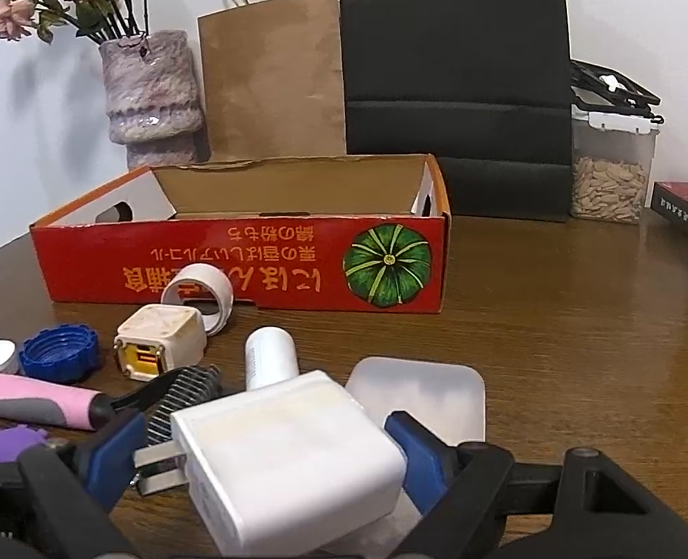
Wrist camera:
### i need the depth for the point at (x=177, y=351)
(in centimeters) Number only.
27.5

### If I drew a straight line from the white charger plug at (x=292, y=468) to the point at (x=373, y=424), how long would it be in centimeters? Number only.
2.6

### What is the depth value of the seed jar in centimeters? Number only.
51.7

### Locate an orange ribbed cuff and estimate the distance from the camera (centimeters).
Not in frame.

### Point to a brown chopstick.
Not in the image.

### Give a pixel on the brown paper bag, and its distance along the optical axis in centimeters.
(x=272, y=74), 60.2 centimetres

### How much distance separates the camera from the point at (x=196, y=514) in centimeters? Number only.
19.2

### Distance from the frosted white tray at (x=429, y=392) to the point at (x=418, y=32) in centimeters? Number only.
44.0

